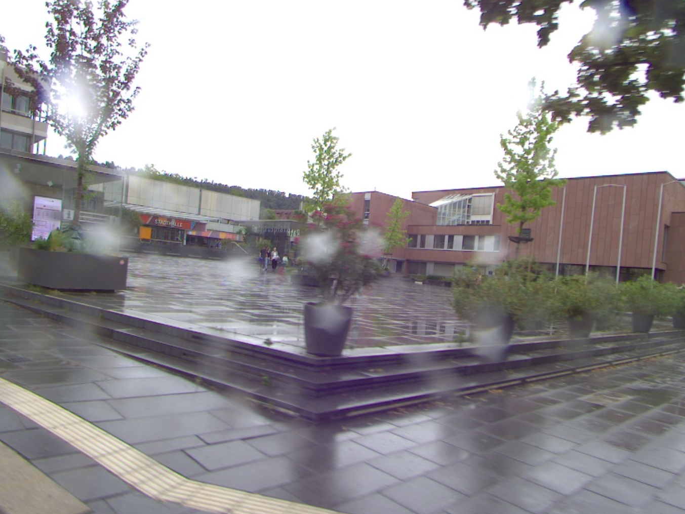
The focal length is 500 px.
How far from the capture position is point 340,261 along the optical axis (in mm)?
5760

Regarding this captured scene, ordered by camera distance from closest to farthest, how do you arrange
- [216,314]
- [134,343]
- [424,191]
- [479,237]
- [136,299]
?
[134,343] → [216,314] → [136,299] → [479,237] → [424,191]

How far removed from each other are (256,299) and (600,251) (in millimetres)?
33561

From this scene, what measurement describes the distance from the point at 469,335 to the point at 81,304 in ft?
22.2

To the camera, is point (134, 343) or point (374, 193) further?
point (374, 193)

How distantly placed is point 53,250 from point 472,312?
8.19 m

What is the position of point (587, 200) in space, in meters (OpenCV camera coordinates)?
(19.25, -4.26, 39.11)

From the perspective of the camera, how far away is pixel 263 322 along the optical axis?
8.35m

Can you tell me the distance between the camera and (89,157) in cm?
1066

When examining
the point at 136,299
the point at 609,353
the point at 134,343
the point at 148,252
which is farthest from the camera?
the point at 148,252

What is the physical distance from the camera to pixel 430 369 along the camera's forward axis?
6.81m

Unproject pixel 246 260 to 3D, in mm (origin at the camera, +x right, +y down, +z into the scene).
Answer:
(-9322, 334, 48830)

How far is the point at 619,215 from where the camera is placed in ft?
122

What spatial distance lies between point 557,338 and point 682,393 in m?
2.98

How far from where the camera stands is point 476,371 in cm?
712

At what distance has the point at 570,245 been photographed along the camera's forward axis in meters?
39.7

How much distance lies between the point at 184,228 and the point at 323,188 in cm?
5747

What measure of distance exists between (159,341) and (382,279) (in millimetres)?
3159

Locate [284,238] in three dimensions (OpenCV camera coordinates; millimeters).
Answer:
(-6412, -1968, 56007)

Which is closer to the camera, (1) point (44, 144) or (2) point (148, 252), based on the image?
(2) point (148, 252)

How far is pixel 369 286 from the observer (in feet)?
19.3

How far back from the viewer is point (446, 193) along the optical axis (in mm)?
72685
